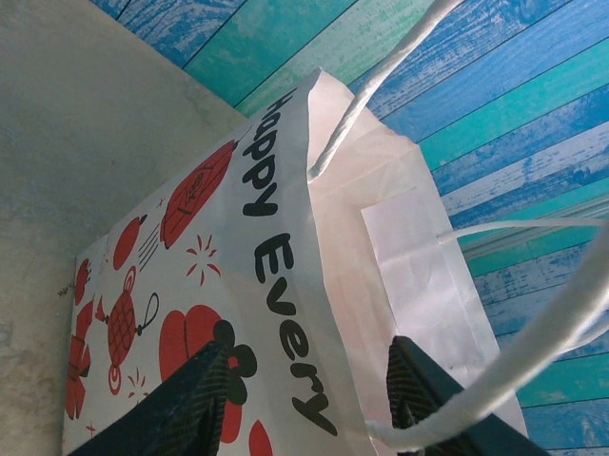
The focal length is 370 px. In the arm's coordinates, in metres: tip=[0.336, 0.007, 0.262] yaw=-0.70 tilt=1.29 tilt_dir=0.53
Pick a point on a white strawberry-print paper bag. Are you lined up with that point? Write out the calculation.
White strawberry-print paper bag: pixel (254, 252)
Spot straight below the gripper: (2, 450)
Offset right in the image ≈ -0.004 m
Offset up in the image ≈ 0.039 m
Image right, in the arm's axes = (cos(yaw), sin(yaw)) = (cos(-0.70), sin(-0.70)) = (0.765, -0.644)
Image up, in the arm's axes = (-sin(yaw), cos(yaw)) = (0.644, 0.765)
Move = offset right * image right + offset up * image up = -0.004 * (0.765, -0.644) + 0.039 * (0.644, 0.765) = (0.022, 0.032) m
Target = tip + move = (0.336, 0.007) + (0.022, 0.032) = (0.358, 0.039) m
Distance to move = sqrt(0.022^2 + 0.032^2) = 0.039 m
Lined up (within 0.02 m)? 0.039 >= 0.02, so no
